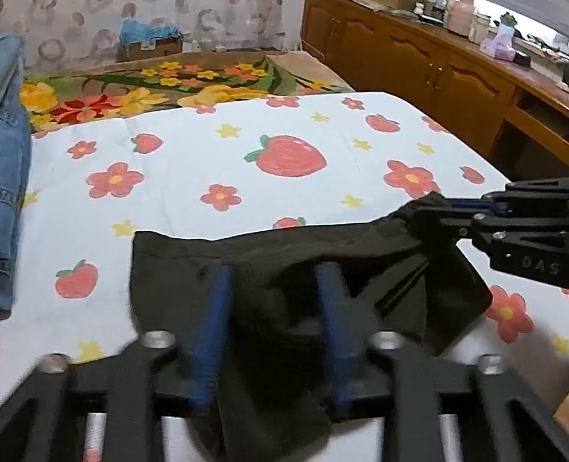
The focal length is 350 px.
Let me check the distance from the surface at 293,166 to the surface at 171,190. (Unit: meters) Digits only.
0.118
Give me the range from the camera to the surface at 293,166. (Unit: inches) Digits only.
13.3
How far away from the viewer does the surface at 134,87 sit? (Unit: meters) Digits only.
0.997
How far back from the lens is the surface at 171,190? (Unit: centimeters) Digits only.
28.8
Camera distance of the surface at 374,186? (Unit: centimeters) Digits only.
33.2
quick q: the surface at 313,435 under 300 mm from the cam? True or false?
true
